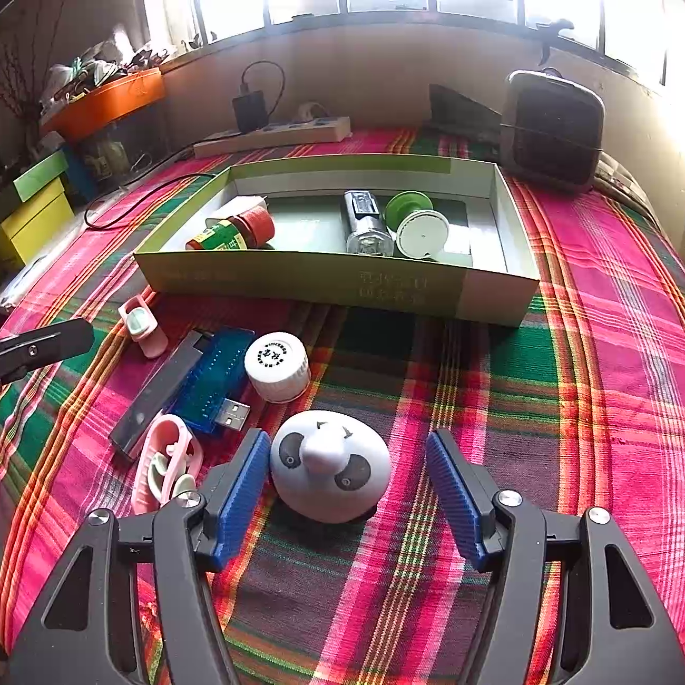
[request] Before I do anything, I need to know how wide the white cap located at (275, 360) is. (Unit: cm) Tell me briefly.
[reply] Around 2.6 cm across.
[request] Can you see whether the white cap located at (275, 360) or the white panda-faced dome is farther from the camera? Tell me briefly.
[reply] I think the white cap.
